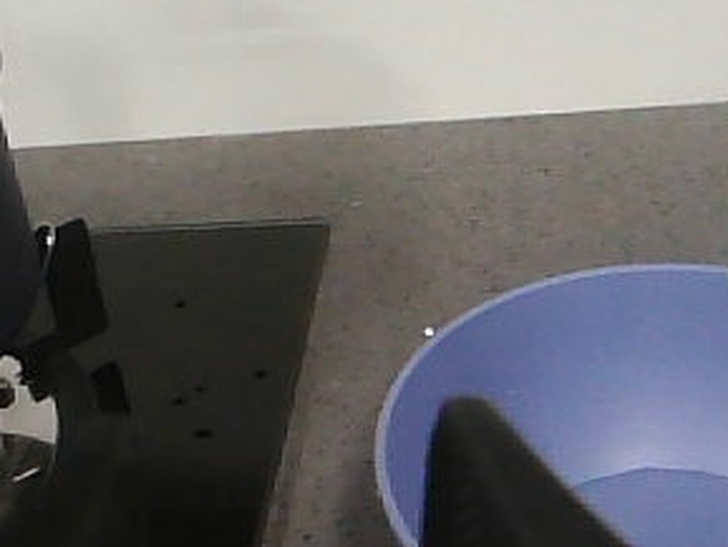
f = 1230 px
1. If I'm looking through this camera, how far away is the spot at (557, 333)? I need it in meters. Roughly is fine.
0.37 meters
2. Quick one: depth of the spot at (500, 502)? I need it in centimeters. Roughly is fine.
10 centimeters
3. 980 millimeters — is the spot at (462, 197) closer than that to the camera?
Yes
